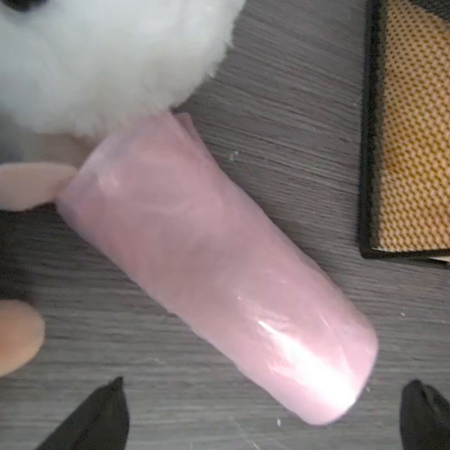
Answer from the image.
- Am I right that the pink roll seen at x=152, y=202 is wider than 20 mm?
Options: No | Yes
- Yes
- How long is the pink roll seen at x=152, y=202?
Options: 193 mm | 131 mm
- 131 mm
